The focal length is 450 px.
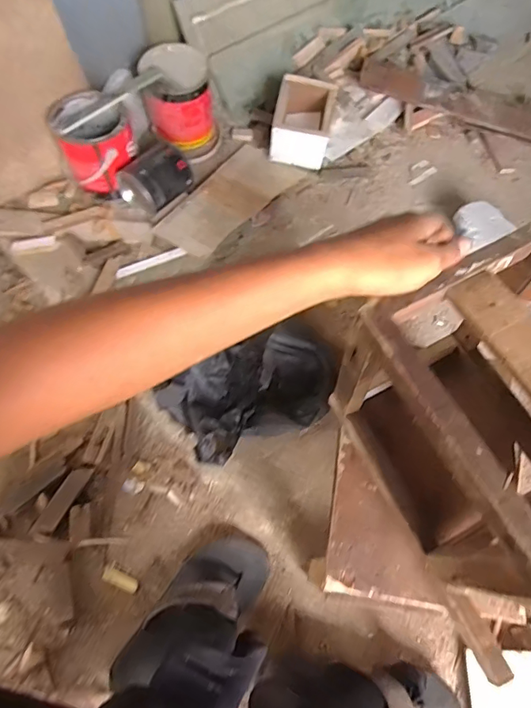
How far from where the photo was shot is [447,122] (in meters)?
1.116

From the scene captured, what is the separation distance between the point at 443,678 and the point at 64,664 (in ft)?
1.812

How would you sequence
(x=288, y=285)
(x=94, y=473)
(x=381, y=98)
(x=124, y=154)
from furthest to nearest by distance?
(x=381, y=98)
(x=124, y=154)
(x=94, y=473)
(x=288, y=285)

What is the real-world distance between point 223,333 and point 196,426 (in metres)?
0.435

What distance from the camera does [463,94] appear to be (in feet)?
3.689

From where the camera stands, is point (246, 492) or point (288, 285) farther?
point (246, 492)

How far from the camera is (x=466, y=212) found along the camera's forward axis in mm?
938

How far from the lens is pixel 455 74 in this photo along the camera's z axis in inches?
47.09

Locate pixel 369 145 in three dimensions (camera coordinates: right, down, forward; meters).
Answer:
(0.260, -0.521, 1.092)

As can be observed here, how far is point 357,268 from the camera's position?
301mm

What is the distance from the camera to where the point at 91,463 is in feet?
2.590

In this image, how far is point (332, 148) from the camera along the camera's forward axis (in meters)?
1.074

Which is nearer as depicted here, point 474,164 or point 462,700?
point 462,700

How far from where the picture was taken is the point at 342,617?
27.83 inches

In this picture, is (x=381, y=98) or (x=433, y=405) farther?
(x=381, y=98)

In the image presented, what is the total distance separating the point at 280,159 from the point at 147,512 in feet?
2.644

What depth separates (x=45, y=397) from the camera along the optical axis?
23.9 centimetres

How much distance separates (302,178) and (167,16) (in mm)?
483

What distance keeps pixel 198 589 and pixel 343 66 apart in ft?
4.167

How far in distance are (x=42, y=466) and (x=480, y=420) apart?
0.710 m

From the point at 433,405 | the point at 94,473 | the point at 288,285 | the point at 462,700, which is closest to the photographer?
the point at 288,285

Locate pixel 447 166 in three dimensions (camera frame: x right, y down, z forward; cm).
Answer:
(45.5, -46.8, 108.6)

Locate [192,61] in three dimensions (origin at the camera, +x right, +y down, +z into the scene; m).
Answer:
(-0.159, -0.639, 0.966)
